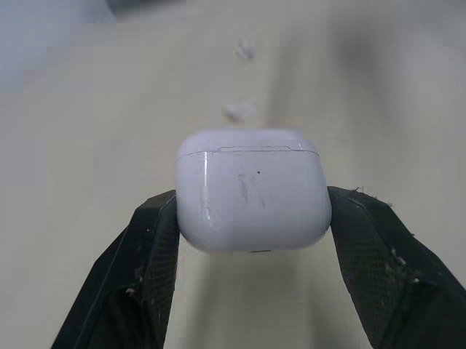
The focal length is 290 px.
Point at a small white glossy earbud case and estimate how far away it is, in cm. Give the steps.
Location: (253, 194)
Edges: (176, 189), (326, 189)
Size in pixels = 326 - 176 = 150 px
Real size ≈ 4.8 cm
Distance = focal length × real size / size in pixels = 290 × 4.8 / 150 = 9.3 cm
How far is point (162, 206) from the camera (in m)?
0.080
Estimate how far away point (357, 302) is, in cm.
7.7
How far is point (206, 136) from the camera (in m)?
0.096
